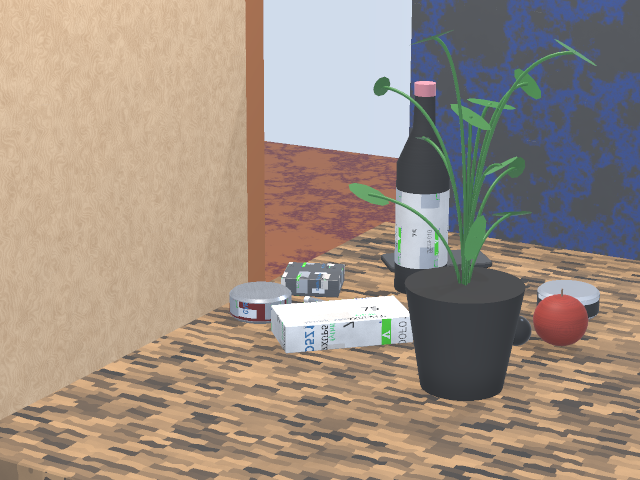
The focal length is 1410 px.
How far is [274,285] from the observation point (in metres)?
1.949

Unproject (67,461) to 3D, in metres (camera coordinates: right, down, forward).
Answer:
(-0.267, 0.234, 1.489)

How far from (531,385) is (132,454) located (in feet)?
1.628

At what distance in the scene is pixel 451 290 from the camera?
1639 millimetres

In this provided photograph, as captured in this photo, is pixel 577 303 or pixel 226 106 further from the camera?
pixel 226 106

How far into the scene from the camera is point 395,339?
182.9 centimetres

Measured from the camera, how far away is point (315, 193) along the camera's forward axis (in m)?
6.344

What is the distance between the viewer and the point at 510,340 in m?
1.648

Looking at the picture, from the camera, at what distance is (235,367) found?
174.9 cm

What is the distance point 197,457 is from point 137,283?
2.663ft

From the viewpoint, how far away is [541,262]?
85.64 inches

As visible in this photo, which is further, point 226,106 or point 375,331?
point 226,106

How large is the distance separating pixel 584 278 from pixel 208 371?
652 millimetres

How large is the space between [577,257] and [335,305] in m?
0.512

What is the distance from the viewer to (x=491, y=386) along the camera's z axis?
165.3cm

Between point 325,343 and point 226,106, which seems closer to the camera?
point 325,343

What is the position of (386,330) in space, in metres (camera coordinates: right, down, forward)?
(0.086, 0.117, 1.822)
